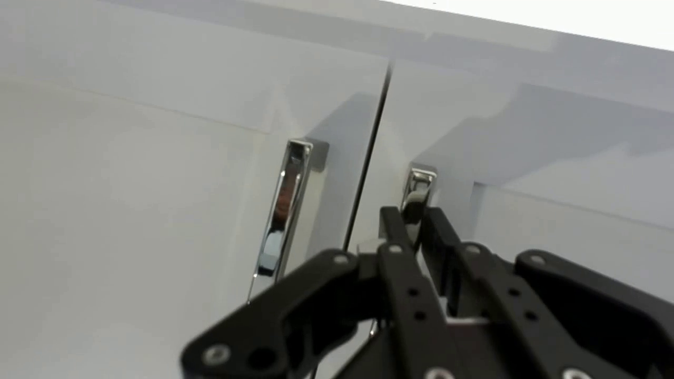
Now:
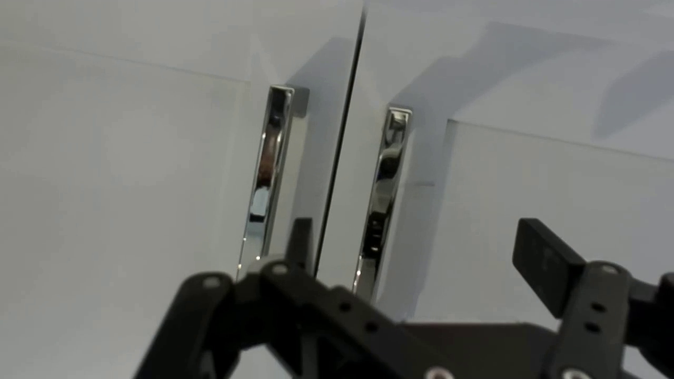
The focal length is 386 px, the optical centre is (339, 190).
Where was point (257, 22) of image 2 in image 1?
[280, 75]
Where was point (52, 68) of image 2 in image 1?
[75, 110]
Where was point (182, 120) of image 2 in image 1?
[197, 168]
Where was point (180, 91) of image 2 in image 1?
[197, 138]
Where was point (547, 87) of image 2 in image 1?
[582, 153]
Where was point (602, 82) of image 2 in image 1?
[643, 151]
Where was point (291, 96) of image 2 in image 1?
[310, 150]
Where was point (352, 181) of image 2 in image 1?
[368, 242]
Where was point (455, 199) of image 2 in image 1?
hidden
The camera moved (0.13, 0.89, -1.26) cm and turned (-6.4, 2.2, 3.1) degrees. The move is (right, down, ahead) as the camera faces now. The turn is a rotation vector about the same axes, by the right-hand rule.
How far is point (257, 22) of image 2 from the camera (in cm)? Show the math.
Match in image 1: (280, 75)
Lens distortion: small
Corrected for the turn = (280, 75) rotated by (6.4, -2.2, -3.1) degrees = (254, 29)
Disparity in y = 29 - 22 = 7 px, too small to triangulate
Depth ~ 22.6 cm
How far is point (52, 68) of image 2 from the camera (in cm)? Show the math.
Match in image 1: (75, 110)
Lens distortion: small
Corrected for the turn = (75, 110) rotated by (6.4, -2.2, -3.1) degrees = (39, 77)
Disparity in x = 39 - 52 = -13 px
Pixels from centre = 39 - 339 = -300 px
Depth = (focal length * move right - pixels from centre * move ahead) / disparity = (386 * 0.13 - (-300) * (-1.26)) / (-13) = (50.18 - 378) / (-13) = -327.82 / (-13) = 25.2 cm
